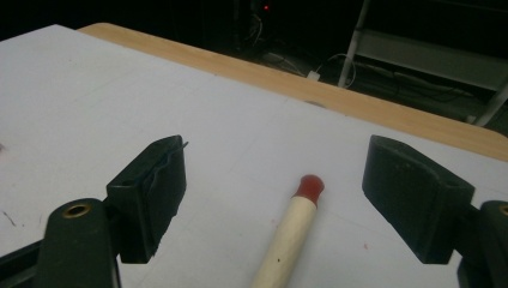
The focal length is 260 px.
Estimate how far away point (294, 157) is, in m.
0.276
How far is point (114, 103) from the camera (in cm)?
33.5
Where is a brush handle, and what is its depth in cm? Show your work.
Pixel: (294, 228)
Edge pixels: (277, 228), (304, 241)
Size in the image = sqrt((304 - 277)**2 + (241 - 228)**2) = 30 px
Physical size ~ 2.2 cm
Depth = focal length * physical size / size in the image = 260 * 2.2 / 30 = 19.1 cm
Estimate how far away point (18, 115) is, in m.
0.311
